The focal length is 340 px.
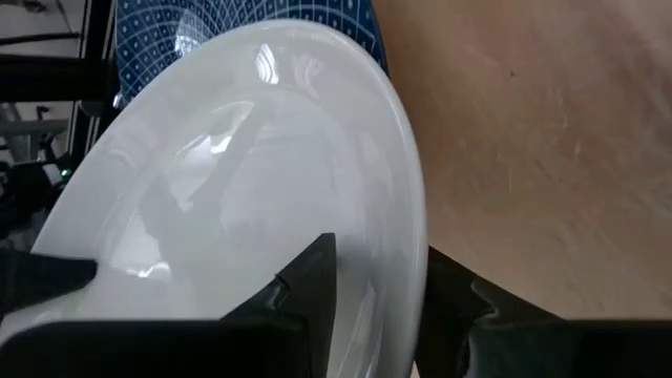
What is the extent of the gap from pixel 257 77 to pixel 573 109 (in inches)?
4.83

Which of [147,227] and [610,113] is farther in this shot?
[147,227]

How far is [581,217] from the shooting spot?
124mm

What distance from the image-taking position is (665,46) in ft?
0.33

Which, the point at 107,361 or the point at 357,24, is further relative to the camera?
the point at 357,24

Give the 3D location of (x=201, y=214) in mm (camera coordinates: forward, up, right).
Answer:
(166, -12, -65)

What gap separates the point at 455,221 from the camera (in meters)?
0.16

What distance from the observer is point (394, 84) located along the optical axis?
0.16 metres

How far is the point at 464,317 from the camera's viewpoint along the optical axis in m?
0.06

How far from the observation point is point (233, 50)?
15.0 centimetres

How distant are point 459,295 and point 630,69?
99 millimetres

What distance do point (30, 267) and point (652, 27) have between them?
0.27 m

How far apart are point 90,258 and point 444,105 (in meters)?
0.20

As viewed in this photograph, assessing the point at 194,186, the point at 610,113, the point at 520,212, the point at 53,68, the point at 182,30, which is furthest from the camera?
the point at 53,68

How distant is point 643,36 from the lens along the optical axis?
0.10m

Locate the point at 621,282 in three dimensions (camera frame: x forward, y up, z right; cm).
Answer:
(12.1, -3.4, 10.3)

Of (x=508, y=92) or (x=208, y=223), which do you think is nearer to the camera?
(x=508, y=92)

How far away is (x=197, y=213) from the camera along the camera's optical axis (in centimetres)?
16.7

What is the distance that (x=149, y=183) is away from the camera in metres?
0.18

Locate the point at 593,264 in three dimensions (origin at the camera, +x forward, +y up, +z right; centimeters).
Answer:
(12.5, -2.8, 9.7)

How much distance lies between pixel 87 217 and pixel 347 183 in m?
0.16

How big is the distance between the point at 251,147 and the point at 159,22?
0.427 feet

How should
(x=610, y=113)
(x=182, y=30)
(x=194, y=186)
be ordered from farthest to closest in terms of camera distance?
(x=182, y=30)
(x=194, y=186)
(x=610, y=113)
